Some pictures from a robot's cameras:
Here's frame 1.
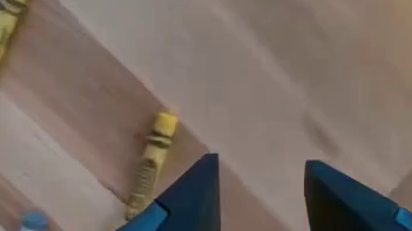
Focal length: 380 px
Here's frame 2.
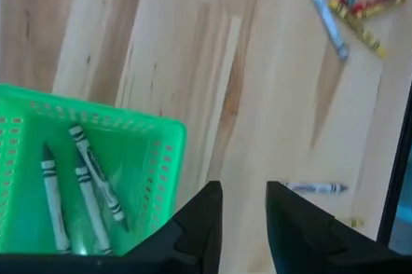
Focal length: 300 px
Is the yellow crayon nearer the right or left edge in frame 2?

right

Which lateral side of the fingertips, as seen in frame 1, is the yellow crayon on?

left

